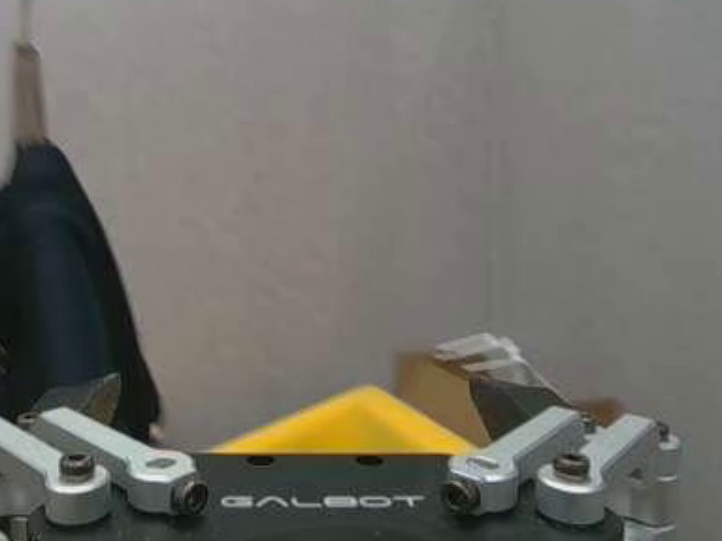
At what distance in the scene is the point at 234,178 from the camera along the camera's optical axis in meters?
1.089

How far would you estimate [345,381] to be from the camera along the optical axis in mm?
1189

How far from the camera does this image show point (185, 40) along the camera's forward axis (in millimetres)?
1043

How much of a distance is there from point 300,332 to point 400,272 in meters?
0.184

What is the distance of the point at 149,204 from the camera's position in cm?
104.9

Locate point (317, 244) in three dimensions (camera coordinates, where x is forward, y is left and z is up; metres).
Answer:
(1.147, 0.068, 0.042)

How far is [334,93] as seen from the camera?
3.716ft

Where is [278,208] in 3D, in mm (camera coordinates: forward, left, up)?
(1120, 127, 95)

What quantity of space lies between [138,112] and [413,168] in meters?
0.430

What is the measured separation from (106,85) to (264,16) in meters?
0.260

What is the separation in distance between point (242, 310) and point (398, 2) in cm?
53.3

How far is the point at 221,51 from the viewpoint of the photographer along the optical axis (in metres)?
1.064

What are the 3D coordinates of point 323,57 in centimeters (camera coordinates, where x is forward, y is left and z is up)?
(112.1, 5.8, 32.8)

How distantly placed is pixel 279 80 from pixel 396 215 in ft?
0.913

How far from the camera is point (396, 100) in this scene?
1154 mm

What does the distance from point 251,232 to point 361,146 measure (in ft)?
0.721

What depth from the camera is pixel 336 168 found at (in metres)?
1.146

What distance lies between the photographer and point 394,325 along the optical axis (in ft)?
3.929
